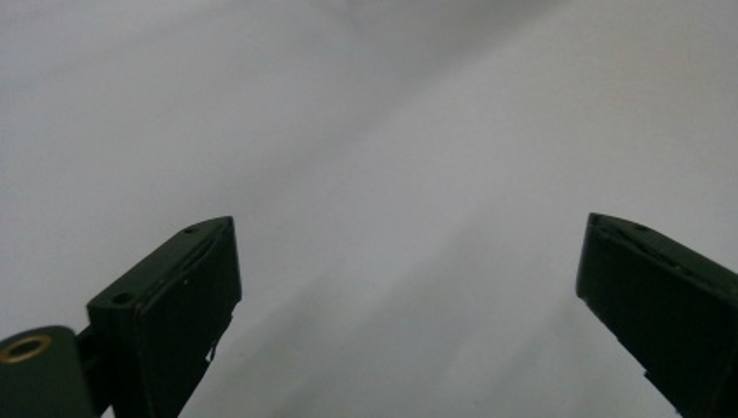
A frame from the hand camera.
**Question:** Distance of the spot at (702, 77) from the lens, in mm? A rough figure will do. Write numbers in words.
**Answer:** one hundred ninety-eight millimetres

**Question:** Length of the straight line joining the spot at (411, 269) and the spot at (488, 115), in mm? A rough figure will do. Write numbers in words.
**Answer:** eighty-nine millimetres

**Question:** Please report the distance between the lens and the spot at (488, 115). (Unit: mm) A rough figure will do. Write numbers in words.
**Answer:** one hundred seventy-nine millimetres

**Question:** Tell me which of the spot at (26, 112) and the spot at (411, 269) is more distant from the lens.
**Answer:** the spot at (26, 112)

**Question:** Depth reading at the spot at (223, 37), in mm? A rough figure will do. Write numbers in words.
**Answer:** two hundred eight millimetres

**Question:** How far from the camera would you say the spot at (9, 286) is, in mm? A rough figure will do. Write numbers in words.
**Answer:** one hundred twenty-eight millimetres

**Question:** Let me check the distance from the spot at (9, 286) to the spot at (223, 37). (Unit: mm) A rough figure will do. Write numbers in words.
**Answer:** one hundred fifty-one millimetres

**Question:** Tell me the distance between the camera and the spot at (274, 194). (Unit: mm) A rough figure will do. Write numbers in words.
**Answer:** one hundred fifty-one millimetres

